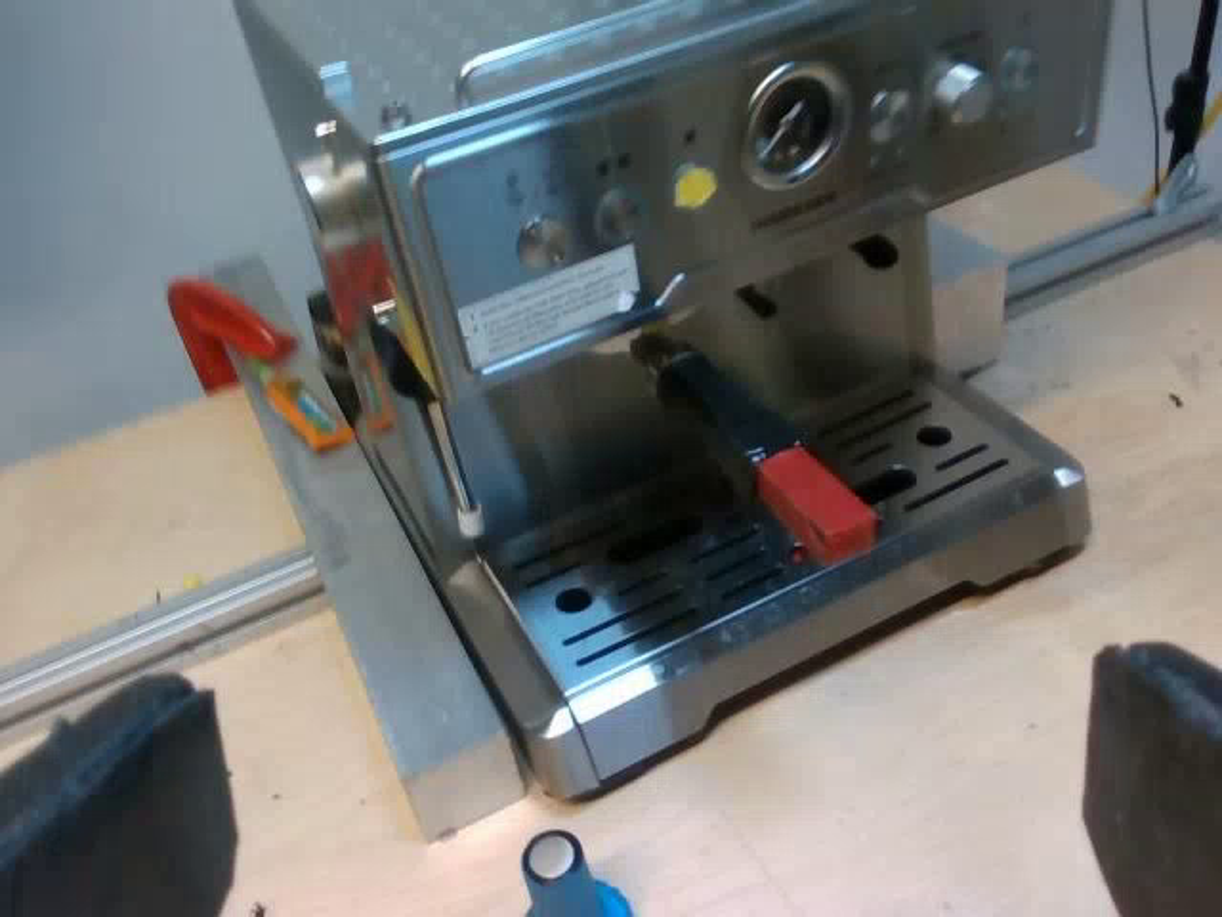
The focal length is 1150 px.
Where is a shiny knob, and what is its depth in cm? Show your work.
Pixel: (965, 86)
Edge pixels: (934, 94), (993, 94)
Span in the image = 993 - 934 = 59 px
True span ≈ 2.4 cm
Distance = focal length · true span / span in the image = 1150 · 2.4 / 59 = 46.8 cm
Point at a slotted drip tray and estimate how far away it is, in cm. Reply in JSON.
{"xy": [617, 583], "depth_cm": 58.7}
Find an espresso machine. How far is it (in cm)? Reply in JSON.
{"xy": [680, 444], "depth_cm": 64.2}
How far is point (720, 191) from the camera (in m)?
0.427
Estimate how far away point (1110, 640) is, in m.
0.586
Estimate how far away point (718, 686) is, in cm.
55.3
